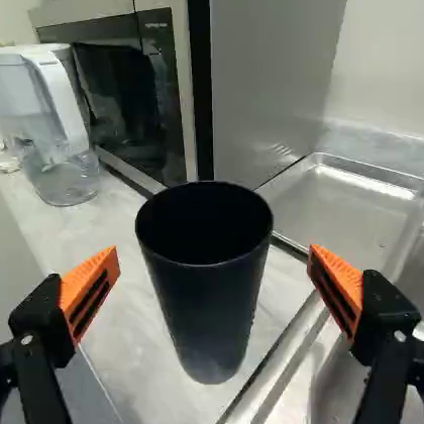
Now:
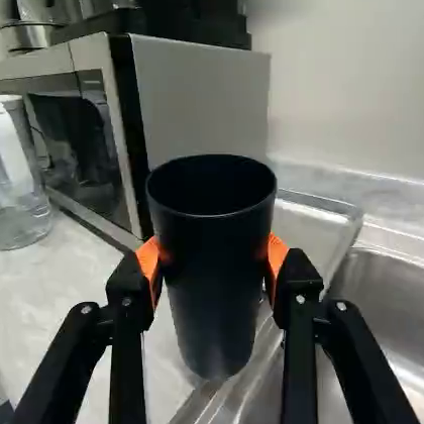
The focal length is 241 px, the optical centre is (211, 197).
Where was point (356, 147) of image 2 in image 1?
out of view
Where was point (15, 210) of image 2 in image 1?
[68, 167]
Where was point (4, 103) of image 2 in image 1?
[55, 52]
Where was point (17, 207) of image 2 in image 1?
[70, 164]
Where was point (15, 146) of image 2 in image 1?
[71, 100]
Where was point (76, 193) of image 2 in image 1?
[121, 152]
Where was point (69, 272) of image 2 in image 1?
[123, 231]
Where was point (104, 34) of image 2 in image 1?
out of view
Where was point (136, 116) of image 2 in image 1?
[205, 67]
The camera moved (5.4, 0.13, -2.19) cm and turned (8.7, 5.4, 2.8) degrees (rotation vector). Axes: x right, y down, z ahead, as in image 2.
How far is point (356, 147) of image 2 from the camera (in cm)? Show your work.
Match in image 1: out of view, so can't triangulate
Estimated depth ≈ 51.5 cm
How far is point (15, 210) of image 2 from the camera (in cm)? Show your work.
Match in image 1: (68, 167)
Lens distortion: small
Without the rotation = (68, 167) rotated by (-8.7, -5.4, -2.8) degrees = (36, 211)
Disparity in x = 36 - 15 = 21 px
Pixels from centre = 36 - 211 = -175 px
Depth = (focal length · move right - pixels from centre · move ahead) / disparity = (241 · 5.4 - (-175) · (-2.19)) / 21 = (1301.4 - 383.25) / 21 = 918.15 / 21 = 43.7 cm
